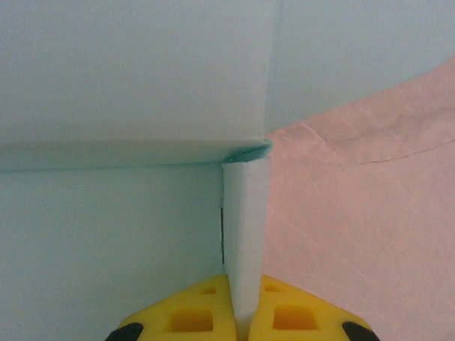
To center the paper box at (243, 223) on the tool axis, the gripper moves 0 mm to the right and 33 mm up.
